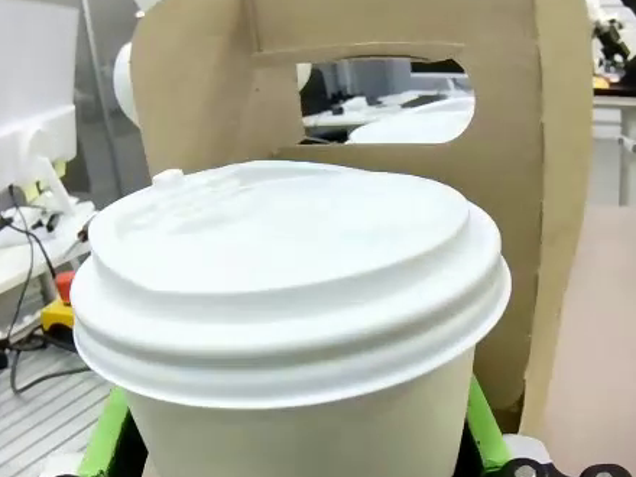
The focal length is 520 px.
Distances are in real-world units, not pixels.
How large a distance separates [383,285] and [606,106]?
179.3 cm

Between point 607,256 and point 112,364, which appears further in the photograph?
point 607,256

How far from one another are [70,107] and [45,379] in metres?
0.764

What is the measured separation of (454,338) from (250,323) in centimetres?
3.2

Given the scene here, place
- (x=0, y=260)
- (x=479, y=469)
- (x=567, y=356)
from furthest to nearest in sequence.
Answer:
(x=0, y=260) → (x=567, y=356) → (x=479, y=469)

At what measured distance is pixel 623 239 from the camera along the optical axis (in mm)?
493

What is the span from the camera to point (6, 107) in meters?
0.838

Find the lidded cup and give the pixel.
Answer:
(288,373)

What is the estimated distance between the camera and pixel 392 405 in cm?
7.8

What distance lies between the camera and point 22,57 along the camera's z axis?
0.871 metres

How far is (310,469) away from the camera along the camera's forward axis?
3.10 inches

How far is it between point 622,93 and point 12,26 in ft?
5.880

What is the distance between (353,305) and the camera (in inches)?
2.86

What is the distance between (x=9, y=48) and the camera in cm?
80.9

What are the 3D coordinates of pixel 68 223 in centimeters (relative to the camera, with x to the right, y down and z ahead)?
(-48.3, -3.2, 94.7)

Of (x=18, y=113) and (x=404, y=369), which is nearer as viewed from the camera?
(x=404, y=369)

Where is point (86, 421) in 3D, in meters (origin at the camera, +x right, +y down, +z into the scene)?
(-0.268, 0.214, 0.548)

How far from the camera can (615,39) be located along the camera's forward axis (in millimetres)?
1689
